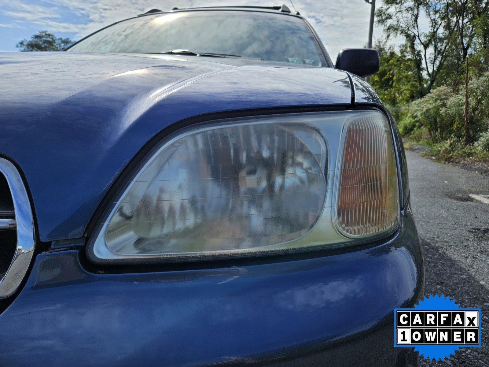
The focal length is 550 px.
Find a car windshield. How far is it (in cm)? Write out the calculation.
Position in the image: (212, 35)
Edge pixels: (73, 45), (314, 38)
Span in the image = √((314 - 73)² + (45 - 38)²) = 241 px
Actual span ≈ 114.0 cm
Depth = focal length × actual span / span in the image = 550 × 114.0 / 241 = 260.2 cm
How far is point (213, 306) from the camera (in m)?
1.220
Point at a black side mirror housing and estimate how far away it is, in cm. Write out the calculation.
Position in the image: (359, 61)
Edge pixels: (336, 59), (380, 63)
Span in the image = √((380 - 336)² + (63 - 59)²) = 44 px
Actual span ≈ 20.7 cm
Depth = focal length × actual span / span in the image = 550 × 20.7 / 44 = 258.8 cm
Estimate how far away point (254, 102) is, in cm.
136.1
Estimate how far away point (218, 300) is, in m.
1.225
